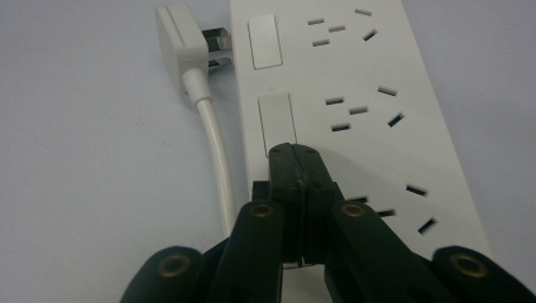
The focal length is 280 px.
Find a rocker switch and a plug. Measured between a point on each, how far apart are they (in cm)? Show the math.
Rocker switch: pixel (276, 116), depth ≈ 12.2 cm
Plug: pixel (180, 41), depth ≈ 12.8 cm
Difference in the image plane ≈ 5.7 cm
Depth difference = 12.8 − 12.2 = 0.6 cm
Total distance = √(difference in the image plane² + depth difference²) = √(5.7² + 0.6²) = 5.7 cm
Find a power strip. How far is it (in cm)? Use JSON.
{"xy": [378, 126], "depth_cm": 11.5}
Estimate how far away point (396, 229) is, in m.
0.10
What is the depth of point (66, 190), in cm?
15.0
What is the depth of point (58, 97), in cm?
16.9
